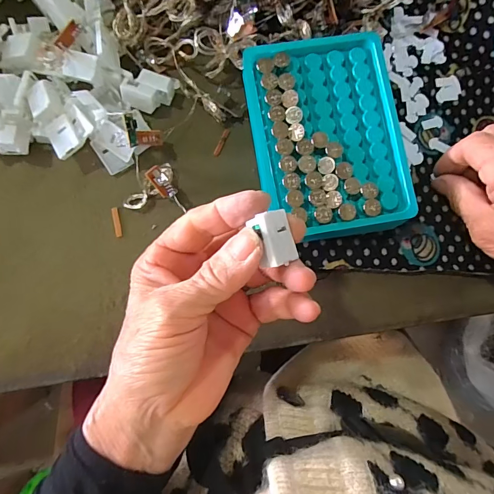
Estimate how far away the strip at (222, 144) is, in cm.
28.4
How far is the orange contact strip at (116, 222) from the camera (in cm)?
27.2
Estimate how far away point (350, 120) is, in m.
0.246
